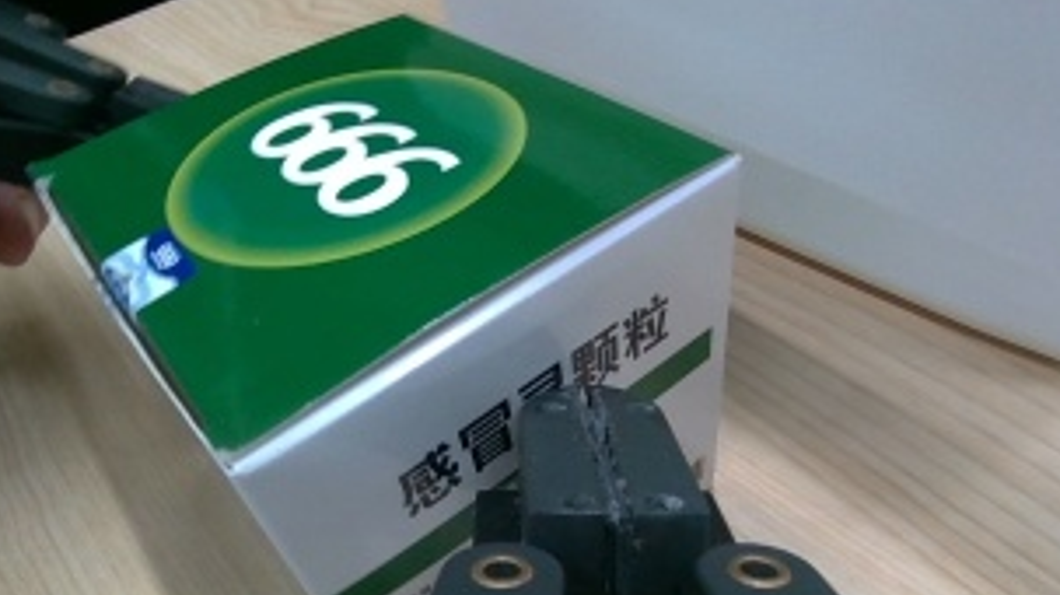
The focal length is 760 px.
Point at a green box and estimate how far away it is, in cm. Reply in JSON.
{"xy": [397, 236], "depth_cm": 10.4}
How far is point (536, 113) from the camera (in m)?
0.101
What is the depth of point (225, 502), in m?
0.170
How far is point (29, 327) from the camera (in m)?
0.225
